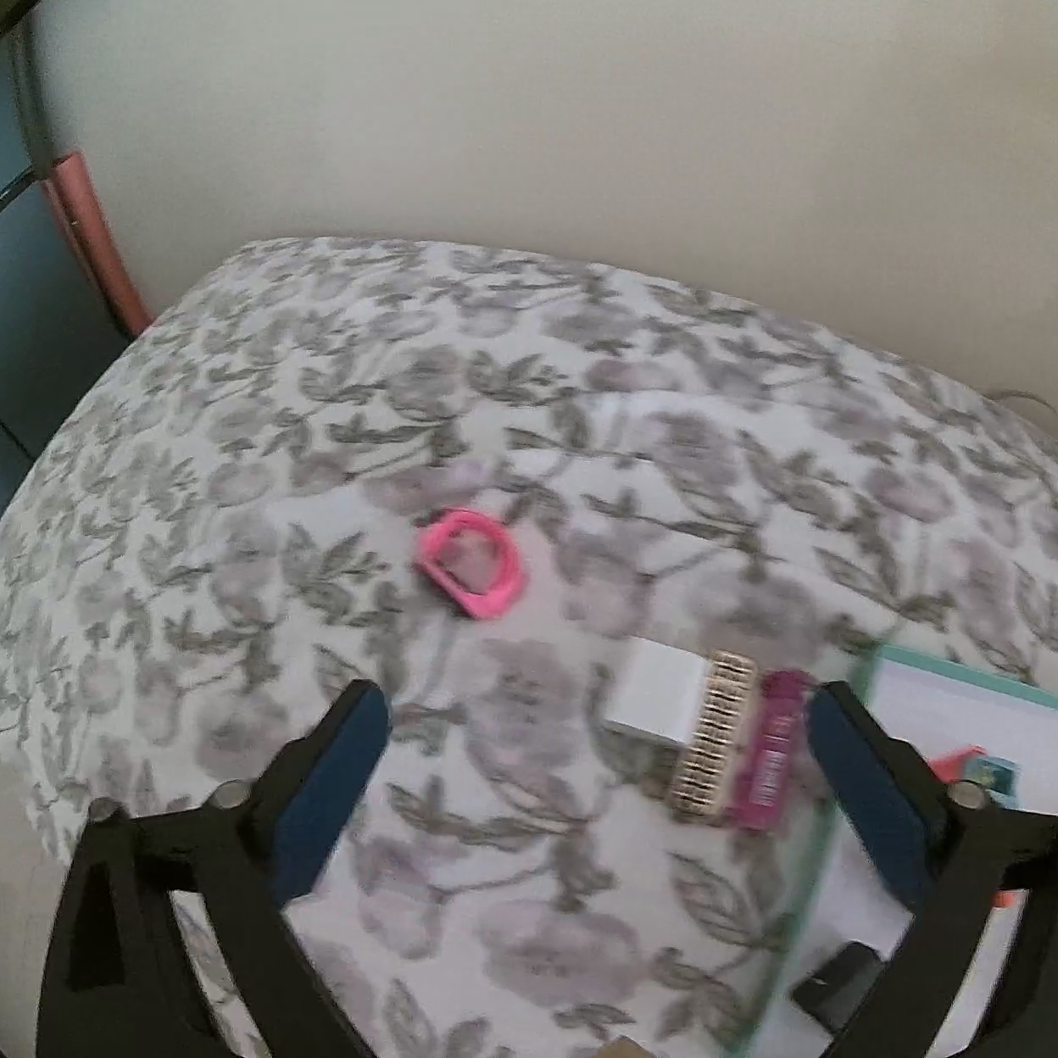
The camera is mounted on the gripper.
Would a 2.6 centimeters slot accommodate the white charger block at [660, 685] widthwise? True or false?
False
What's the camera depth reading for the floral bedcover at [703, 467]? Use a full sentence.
From where the picture was taken, the floral bedcover at [703, 467] is about 31.6 centimeters away.
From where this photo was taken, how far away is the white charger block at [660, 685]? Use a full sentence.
The white charger block at [660, 685] sits 22.7 centimeters from the camera.
